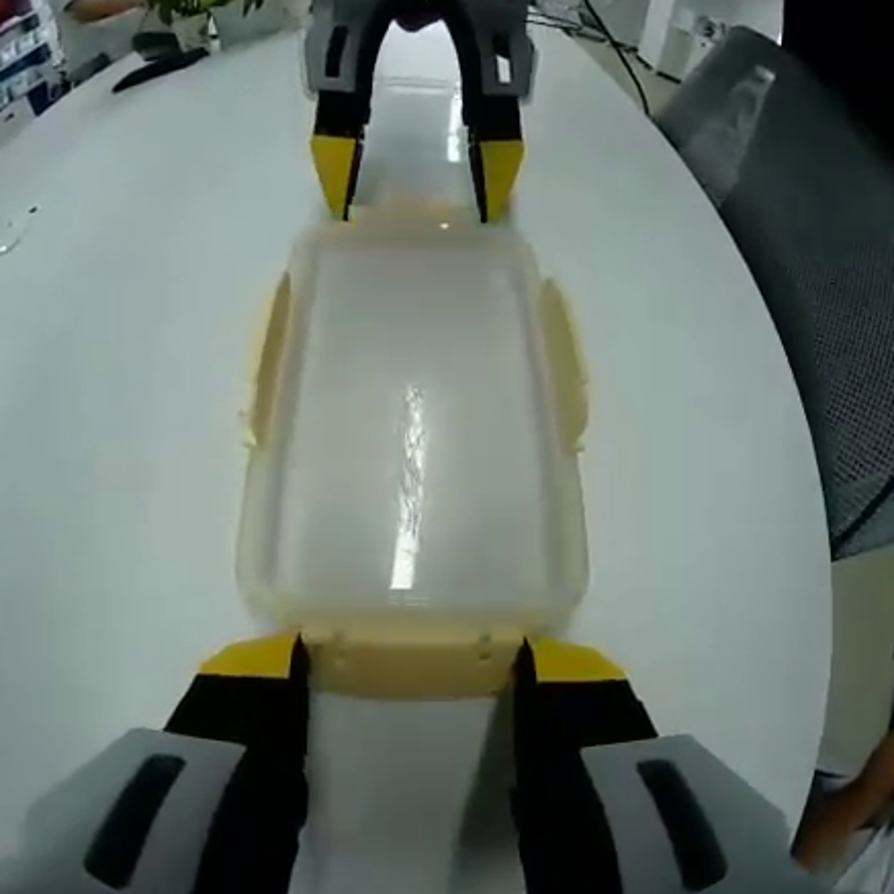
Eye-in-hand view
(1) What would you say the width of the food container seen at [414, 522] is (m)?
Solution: ~0.113 metres
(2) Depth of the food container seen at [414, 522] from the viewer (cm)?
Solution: ~13.4 centimetres
